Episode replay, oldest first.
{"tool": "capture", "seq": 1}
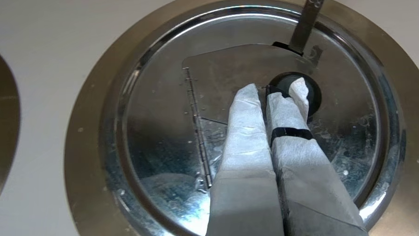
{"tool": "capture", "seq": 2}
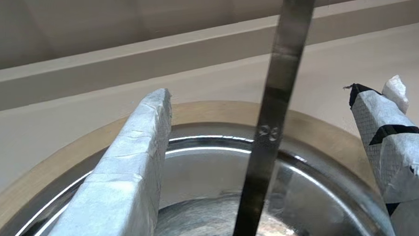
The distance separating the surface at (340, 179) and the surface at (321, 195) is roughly 16 mm.
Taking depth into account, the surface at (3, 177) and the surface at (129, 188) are 167 mm apart.
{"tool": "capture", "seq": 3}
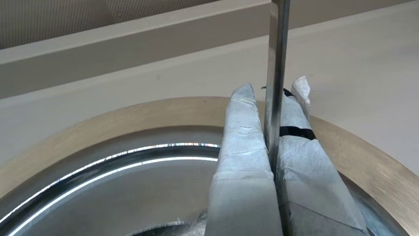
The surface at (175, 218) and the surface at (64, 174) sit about 61 mm from each other.
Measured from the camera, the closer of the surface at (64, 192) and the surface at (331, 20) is the surface at (64, 192).
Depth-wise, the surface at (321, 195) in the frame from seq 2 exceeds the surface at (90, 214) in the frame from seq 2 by 95 mm.
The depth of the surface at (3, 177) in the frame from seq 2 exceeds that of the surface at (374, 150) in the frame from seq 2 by 108 mm.
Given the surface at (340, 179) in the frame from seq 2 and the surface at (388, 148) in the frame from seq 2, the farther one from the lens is the surface at (340, 179) in the frame from seq 2.
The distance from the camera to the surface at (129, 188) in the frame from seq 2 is 79 mm.
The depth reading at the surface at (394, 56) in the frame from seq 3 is 192 mm.
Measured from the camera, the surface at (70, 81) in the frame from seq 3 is 213 mm away.
